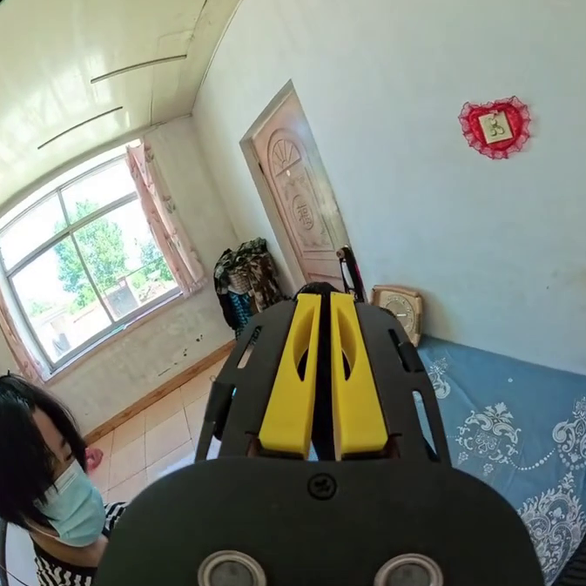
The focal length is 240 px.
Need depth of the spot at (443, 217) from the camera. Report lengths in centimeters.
I'd estimate 97.1 centimeters.
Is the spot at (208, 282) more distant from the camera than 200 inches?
no
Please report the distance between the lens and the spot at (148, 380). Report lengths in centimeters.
The spot at (148, 380) sits about 297.3 centimeters away.
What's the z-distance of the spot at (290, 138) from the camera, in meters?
It's about 1.684 meters away.
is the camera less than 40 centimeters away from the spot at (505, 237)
no
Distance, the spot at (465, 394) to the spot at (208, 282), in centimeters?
Around 311.5 centimeters.
